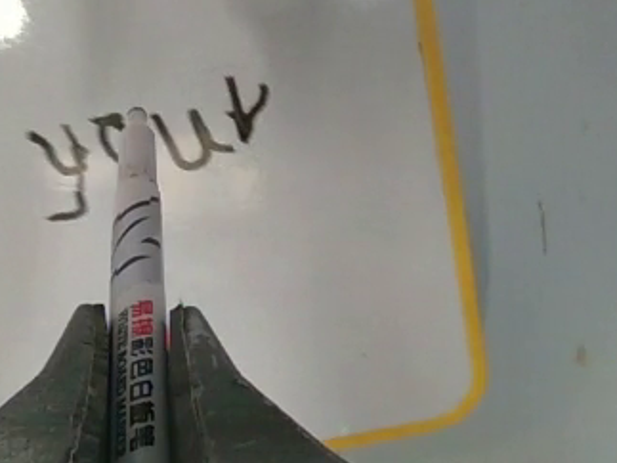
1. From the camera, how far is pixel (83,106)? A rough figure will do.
about 268 mm
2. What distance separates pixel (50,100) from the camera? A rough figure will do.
about 265 mm
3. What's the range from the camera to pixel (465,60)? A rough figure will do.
about 423 mm
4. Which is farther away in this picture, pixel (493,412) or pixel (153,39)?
pixel (493,412)
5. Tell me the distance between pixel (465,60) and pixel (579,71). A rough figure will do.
about 52 mm
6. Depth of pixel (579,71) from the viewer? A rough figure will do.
about 418 mm
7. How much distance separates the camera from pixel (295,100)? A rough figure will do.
about 275 mm
